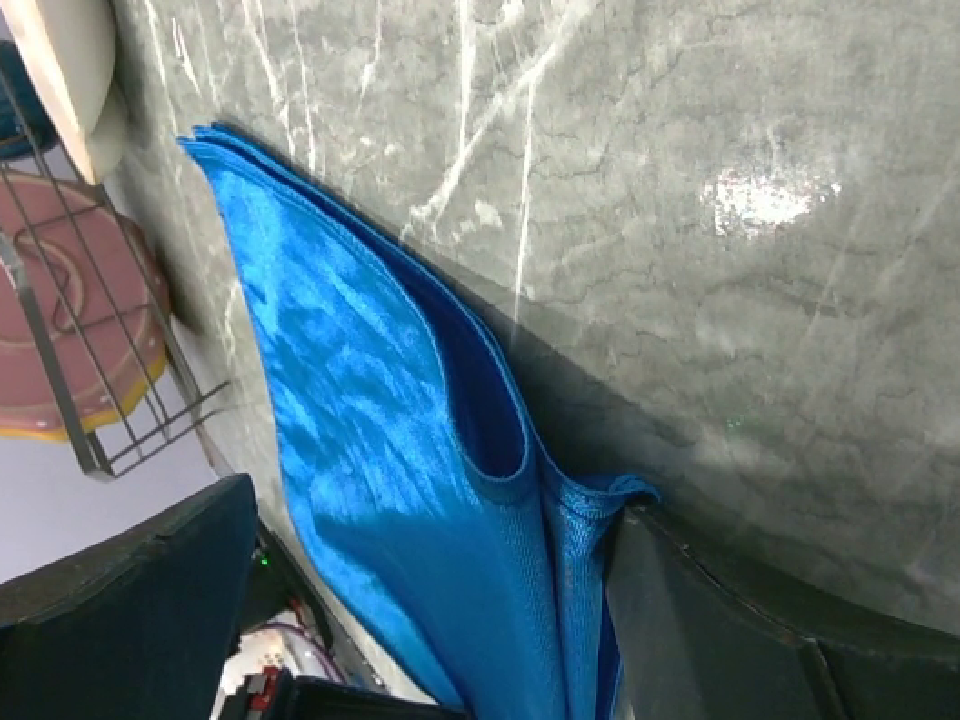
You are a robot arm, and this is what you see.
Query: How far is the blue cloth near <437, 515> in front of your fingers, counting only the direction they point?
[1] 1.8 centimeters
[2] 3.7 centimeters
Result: 2
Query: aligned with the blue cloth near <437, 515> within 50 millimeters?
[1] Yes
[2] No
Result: 2
